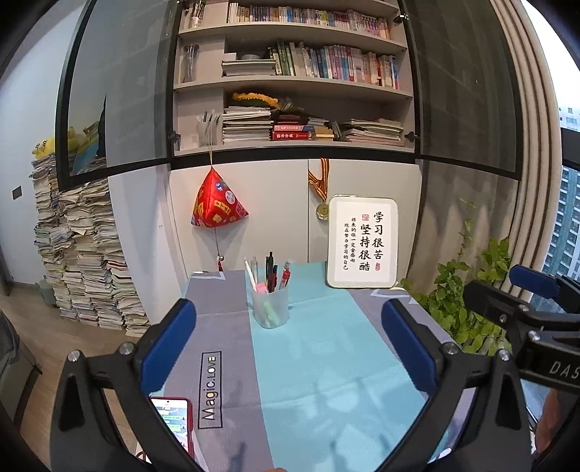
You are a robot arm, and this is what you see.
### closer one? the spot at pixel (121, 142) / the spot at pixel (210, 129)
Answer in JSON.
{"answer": "spot at pixel (121, 142)"}

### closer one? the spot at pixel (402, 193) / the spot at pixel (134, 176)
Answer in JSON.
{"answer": "spot at pixel (134, 176)"}

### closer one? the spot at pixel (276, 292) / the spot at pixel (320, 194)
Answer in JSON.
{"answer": "spot at pixel (276, 292)"}

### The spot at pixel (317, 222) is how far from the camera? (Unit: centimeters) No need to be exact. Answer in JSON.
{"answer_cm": 86}

